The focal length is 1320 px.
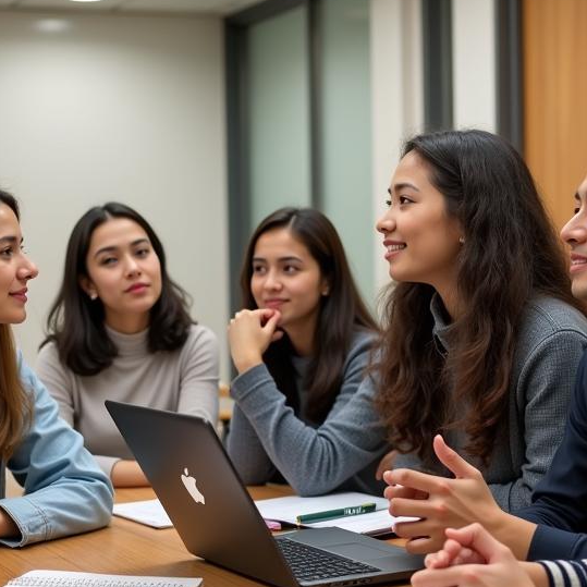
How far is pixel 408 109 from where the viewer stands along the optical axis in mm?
6279

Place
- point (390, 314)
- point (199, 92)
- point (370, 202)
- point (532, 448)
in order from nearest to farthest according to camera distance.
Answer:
1. point (532, 448)
2. point (390, 314)
3. point (370, 202)
4. point (199, 92)

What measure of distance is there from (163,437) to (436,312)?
911mm

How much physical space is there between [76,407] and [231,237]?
4.79m

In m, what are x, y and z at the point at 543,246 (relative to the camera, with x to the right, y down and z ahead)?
(0.49, -0.09, 2.60)

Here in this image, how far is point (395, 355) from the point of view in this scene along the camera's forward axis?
2.73 metres

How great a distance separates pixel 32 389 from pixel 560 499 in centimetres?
102

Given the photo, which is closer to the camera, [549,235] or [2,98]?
[549,235]

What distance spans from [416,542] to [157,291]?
185 cm

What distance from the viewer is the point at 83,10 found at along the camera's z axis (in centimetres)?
791

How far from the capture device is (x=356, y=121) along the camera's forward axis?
270 inches

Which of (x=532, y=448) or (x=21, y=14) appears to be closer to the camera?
(x=532, y=448)

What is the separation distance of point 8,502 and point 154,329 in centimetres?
142

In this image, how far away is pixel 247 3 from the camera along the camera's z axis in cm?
779

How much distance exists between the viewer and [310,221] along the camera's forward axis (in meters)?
3.37

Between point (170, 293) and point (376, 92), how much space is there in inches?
118

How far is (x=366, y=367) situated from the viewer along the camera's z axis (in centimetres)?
300

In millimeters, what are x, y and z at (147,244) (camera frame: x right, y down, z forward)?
(-401, -134, 3621)

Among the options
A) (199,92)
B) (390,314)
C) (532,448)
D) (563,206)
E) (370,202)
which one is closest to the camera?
(532,448)

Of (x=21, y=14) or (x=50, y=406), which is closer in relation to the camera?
(x=50, y=406)

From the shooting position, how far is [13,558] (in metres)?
2.10

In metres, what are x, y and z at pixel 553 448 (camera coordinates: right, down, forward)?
(0.46, 0.27, 2.33)

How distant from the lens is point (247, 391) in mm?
2831
